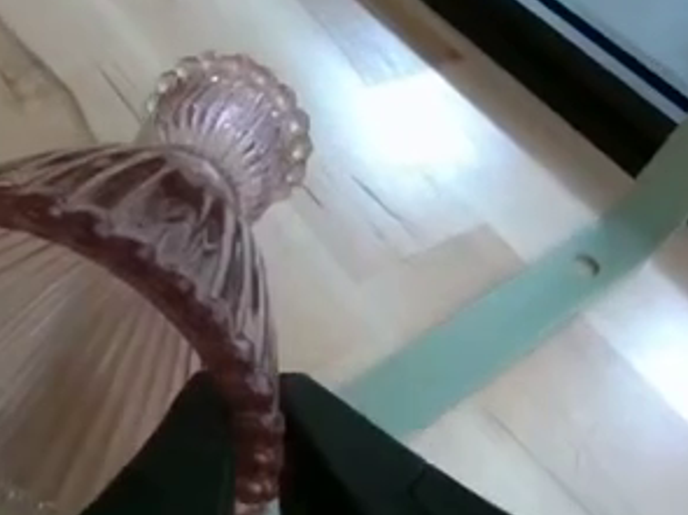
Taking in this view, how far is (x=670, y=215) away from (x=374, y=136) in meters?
0.074

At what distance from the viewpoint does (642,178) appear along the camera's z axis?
20.4 centimetres

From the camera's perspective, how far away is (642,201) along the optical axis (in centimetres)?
20.4

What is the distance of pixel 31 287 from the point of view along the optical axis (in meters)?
0.131

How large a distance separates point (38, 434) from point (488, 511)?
8.9 cm

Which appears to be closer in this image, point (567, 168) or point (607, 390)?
point (607, 390)

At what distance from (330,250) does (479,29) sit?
0.343 feet

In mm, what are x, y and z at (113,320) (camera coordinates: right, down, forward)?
(-44, 12, 139)

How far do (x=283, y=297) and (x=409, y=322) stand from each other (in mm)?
28

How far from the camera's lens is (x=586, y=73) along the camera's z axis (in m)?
0.227

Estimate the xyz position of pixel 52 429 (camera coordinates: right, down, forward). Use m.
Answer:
(-0.052, 0.031, 0.128)

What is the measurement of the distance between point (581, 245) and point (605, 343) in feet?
0.093

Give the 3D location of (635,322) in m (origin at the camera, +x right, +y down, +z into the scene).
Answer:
(0.066, 0.015, 0.191)

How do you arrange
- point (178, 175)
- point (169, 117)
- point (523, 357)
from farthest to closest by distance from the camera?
point (523, 357), point (169, 117), point (178, 175)

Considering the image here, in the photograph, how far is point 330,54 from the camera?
0.743ft

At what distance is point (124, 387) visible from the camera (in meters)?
0.135

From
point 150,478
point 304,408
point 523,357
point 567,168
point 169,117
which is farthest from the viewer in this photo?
point 567,168

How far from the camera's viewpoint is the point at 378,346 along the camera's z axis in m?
0.166

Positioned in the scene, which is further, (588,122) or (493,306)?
(588,122)

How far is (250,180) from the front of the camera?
0.145 m

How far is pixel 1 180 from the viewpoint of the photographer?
9.2 centimetres

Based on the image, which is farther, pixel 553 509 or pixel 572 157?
pixel 572 157

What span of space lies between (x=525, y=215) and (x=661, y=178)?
31 millimetres
